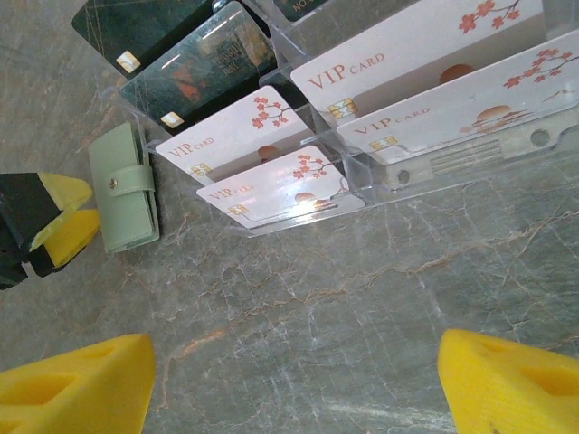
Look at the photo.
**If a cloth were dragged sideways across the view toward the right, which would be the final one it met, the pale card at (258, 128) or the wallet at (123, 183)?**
the pale card

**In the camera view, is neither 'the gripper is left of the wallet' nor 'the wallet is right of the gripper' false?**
no

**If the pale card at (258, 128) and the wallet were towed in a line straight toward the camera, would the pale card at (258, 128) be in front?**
yes

